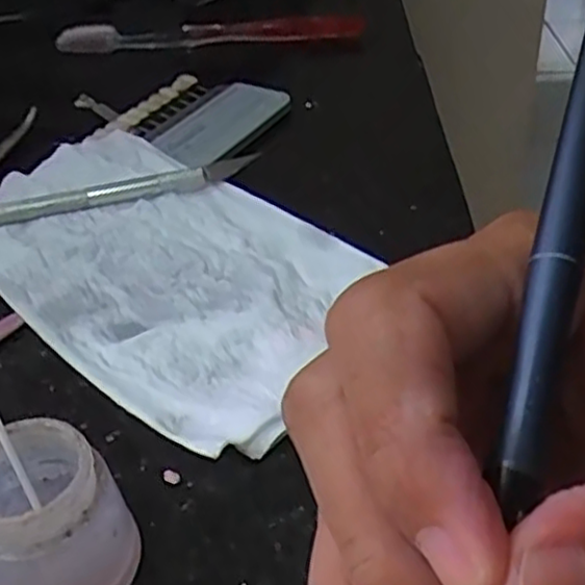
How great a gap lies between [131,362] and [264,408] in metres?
0.05

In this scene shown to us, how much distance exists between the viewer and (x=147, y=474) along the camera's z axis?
21.8 cm

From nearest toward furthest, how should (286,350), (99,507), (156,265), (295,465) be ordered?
(99,507) → (295,465) → (286,350) → (156,265)

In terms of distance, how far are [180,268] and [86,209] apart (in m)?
0.05

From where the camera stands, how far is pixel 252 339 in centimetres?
25.3

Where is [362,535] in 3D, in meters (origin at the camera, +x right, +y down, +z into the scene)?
(0.011, 0.037, 0.114)

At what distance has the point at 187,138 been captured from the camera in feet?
1.19

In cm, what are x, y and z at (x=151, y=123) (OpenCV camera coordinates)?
(-7.0, -8.4, 37.7)

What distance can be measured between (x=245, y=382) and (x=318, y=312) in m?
0.04

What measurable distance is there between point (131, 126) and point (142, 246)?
0.10 metres

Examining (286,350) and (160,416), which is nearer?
(160,416)

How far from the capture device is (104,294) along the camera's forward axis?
280 mm

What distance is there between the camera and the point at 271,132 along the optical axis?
1.234 ft

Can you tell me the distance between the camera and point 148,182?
31.8 cm

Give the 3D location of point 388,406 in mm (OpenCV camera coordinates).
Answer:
(14, 16, 108)

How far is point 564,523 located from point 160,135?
0.30 metres

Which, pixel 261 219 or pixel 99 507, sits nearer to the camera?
pixel 99 507

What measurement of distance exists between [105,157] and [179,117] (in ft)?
0.20

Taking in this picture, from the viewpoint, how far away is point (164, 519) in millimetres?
204

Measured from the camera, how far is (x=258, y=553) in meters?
0.20

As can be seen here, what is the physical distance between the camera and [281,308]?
26.5 centimetres

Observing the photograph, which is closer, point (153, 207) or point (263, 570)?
point (263, 570)

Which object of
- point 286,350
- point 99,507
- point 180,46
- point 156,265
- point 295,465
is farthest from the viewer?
point 180,46
